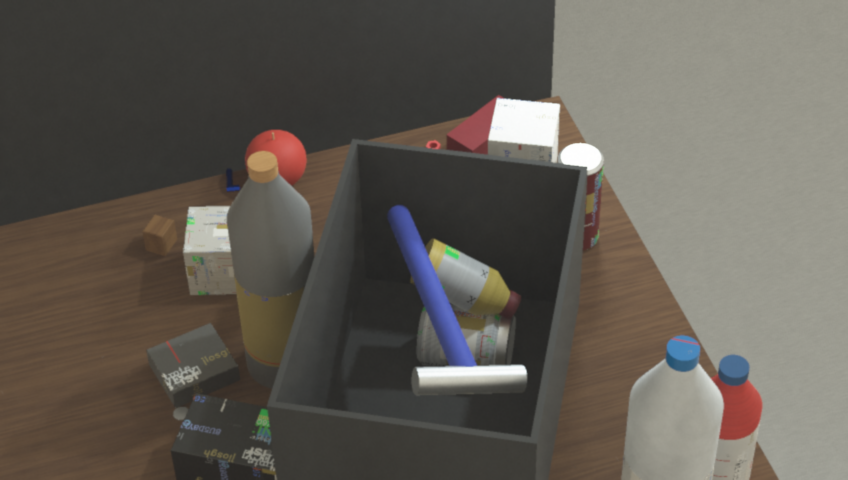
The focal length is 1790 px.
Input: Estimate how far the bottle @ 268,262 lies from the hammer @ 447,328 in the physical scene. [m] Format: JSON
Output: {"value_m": 0.20}
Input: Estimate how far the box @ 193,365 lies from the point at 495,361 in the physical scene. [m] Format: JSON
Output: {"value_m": 0.34}
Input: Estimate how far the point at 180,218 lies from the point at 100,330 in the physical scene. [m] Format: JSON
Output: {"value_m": 0.20}
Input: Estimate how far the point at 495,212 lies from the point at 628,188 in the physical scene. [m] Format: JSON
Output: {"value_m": 1.36}
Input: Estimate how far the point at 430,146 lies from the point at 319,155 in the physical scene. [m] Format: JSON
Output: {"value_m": 0.14}
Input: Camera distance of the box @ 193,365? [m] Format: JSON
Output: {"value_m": 1.99}
